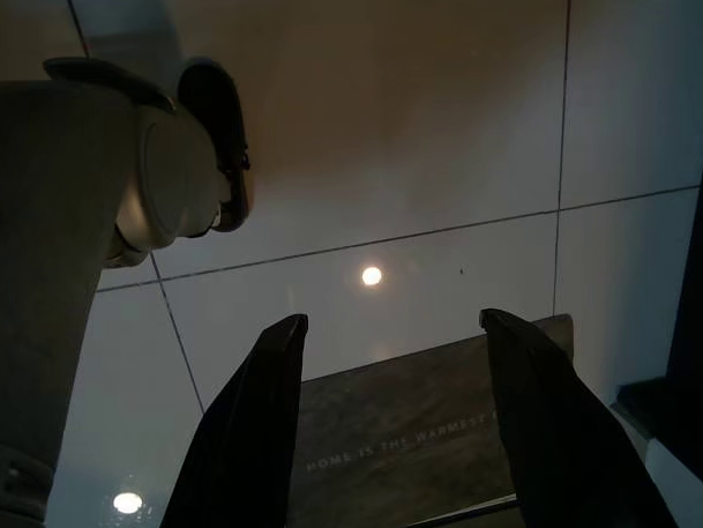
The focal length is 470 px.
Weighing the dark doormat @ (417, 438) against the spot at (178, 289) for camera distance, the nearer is the spot at (178, 289).
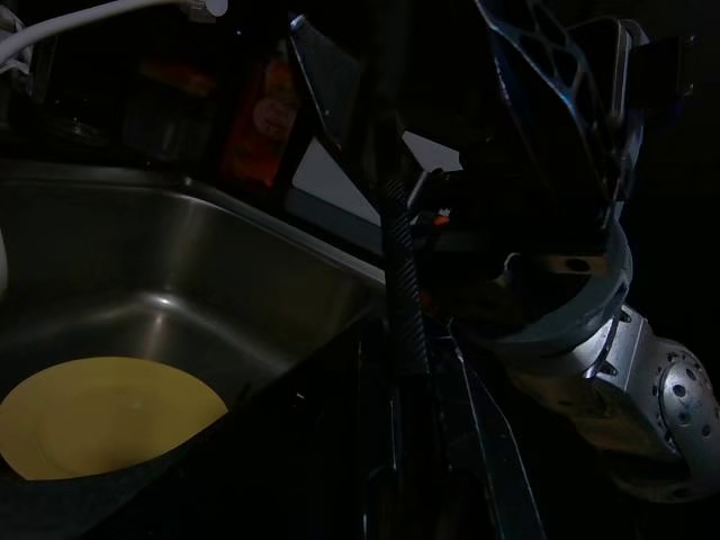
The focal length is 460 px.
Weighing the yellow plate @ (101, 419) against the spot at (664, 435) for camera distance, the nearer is the spot at (664, 435).
